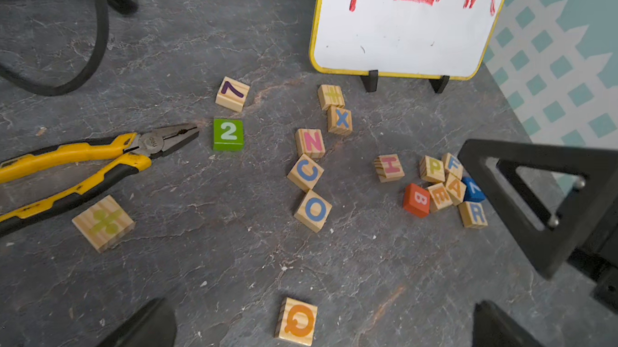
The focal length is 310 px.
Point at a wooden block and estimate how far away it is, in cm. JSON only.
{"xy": [103, 222], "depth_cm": 23.9}
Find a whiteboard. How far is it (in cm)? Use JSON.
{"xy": [396, 22], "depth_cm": 41.8}
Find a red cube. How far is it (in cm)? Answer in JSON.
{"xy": [418, 199], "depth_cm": 37.9}
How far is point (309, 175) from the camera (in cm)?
33.4
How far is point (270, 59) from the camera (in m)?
0.411
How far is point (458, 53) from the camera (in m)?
0.504
